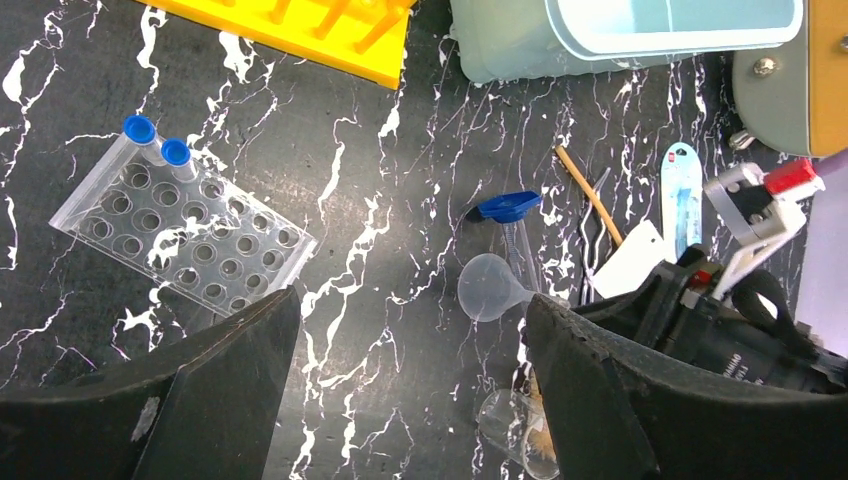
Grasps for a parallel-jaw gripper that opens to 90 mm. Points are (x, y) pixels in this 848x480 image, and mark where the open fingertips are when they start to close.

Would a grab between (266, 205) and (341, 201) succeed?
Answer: No

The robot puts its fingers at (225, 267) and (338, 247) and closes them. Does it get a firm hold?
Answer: Yes

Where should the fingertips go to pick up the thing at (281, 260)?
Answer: [[276, 226], [288, 299]]

